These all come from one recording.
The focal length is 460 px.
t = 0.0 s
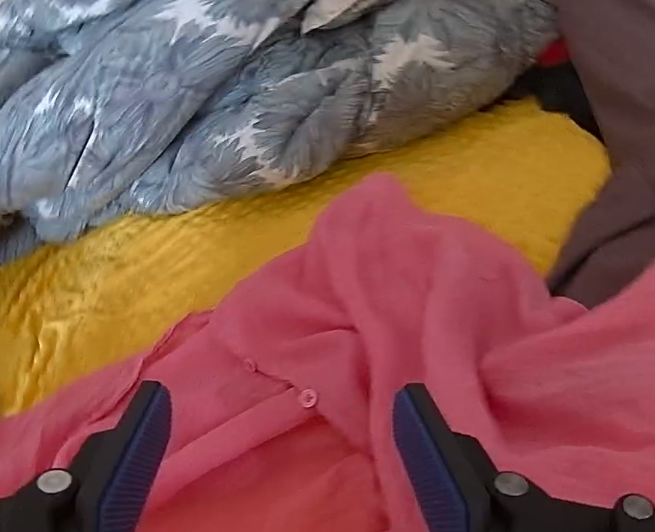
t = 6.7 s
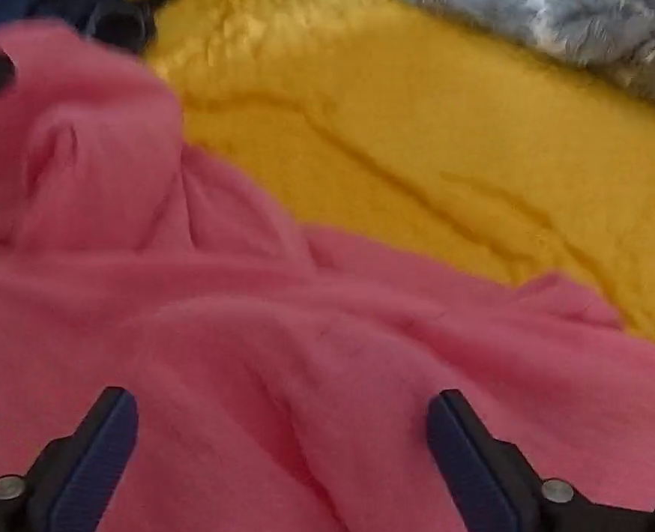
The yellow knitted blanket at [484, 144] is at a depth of 325 mm.
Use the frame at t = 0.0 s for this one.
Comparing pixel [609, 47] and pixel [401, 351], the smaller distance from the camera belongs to pixel [401, 351].
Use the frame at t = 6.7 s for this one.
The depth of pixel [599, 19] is 353 mm.
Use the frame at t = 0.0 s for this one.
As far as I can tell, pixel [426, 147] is 465 mm from the camera.
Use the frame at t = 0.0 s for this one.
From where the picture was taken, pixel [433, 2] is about 409 mm away.
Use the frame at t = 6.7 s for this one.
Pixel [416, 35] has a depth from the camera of 444 mm.
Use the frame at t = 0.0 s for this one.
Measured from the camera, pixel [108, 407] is 327 mm away.
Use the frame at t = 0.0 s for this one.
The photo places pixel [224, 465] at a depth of 258 mm.
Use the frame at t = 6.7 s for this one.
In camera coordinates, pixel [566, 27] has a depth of 367 mm.
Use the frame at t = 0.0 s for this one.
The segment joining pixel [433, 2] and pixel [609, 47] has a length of 183 mm.
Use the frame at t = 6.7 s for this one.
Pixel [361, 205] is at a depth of 286 mm.
